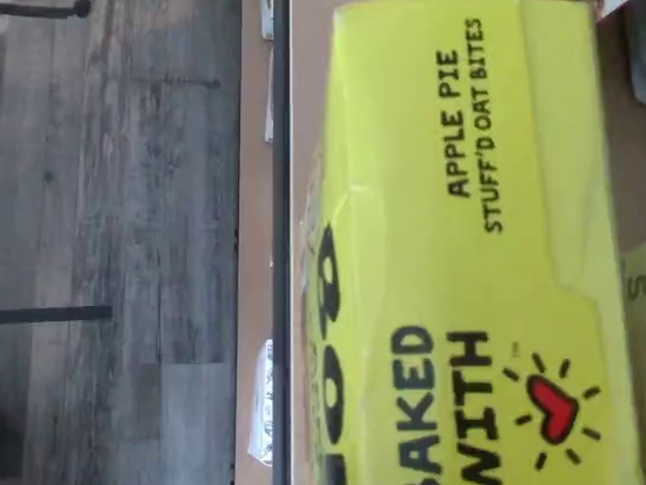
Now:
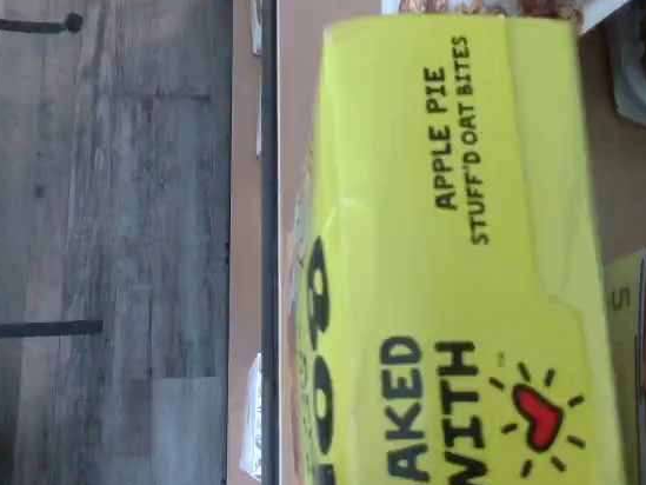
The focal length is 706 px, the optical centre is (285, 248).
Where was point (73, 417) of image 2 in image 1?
[83, 402]
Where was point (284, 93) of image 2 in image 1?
[296, 78]
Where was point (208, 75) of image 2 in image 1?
[217, 61]
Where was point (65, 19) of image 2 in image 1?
[73, 3]
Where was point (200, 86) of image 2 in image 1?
[209, 71]
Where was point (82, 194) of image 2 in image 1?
[92, 180]
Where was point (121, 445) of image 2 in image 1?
[131, 430]
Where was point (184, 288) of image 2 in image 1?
[193, 275]
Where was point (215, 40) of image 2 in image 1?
[224, 25]
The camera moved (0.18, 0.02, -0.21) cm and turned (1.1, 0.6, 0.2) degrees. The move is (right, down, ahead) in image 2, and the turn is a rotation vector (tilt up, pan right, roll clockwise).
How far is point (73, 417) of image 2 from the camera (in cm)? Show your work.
In image 1: (83, 402)
Lens distortion: small
Corrected for the turn = (83, 402) rotated by (-1.1, -0.6, -0.2) degrees = (75, 417)
Parallax in x = 75 - 73 = 2 px, too small to triangulate
Estimated depth ≈ 94.2 cm
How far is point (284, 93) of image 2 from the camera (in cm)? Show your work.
In image 1: (296, 78)
Lens distortion: small
Corrected for the turn = (296, 78) rotated by (-1.1, -0.6, -0.2) degrees = (288, 92)
Parallax in x = 288 - 284 = 4 px, too small to triangulate
Estimated depth ≈ 29.9 cm
